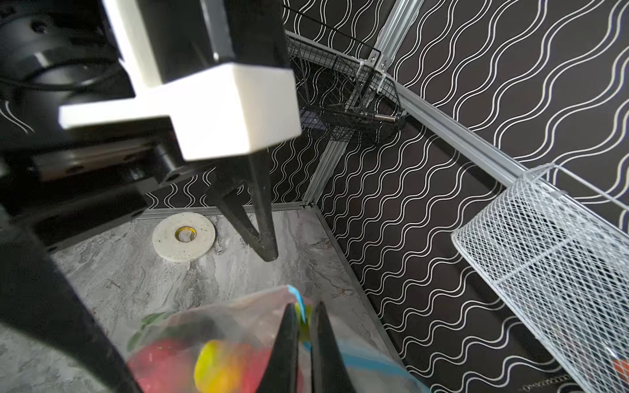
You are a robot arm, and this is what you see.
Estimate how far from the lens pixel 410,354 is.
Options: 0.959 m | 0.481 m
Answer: 0.481 m
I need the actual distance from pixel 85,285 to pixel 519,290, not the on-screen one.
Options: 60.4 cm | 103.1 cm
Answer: 60.4 cm
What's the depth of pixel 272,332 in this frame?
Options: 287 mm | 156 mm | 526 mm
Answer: 156 mm
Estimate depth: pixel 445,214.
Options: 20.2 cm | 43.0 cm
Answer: 43.0 cm
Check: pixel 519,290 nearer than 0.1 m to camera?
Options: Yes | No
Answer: No
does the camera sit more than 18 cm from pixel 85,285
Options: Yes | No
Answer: Yes
